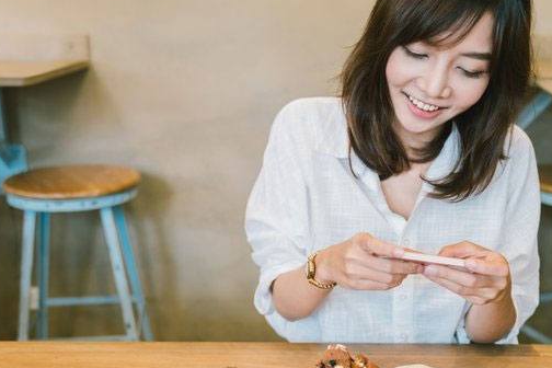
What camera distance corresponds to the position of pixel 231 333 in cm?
302

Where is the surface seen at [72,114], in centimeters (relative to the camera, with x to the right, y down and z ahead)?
(-82, -28, 278)

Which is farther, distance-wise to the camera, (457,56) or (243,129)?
(243,129)

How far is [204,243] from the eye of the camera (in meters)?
2.94

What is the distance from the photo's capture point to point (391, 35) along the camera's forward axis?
4.23ft

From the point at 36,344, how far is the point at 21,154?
5.70 ft

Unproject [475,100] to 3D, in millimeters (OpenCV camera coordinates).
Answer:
(372, -156, 1313)

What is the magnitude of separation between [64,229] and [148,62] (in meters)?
0.79

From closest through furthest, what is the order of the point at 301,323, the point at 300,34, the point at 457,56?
the point at 457,56 → the point at 301,323 → the point at 300,34

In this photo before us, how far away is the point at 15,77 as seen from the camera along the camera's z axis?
2163 mm

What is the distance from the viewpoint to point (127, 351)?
1.18 metres

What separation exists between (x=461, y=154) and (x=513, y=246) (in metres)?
0.22

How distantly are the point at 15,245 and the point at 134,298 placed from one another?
585mm

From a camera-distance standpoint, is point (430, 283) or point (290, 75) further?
point (290, 75)

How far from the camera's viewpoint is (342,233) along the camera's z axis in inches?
58.2

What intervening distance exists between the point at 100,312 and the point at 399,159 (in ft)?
6.33

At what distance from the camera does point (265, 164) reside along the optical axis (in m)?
1.55

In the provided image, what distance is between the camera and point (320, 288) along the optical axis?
1.31m

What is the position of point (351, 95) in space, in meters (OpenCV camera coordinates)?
(0.16, -0.18, 1.46)

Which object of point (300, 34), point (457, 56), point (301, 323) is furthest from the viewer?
point (300, 34)

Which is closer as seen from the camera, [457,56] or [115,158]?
[457,56]

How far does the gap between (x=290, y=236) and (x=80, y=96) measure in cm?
163

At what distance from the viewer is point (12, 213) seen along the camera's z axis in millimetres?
2853
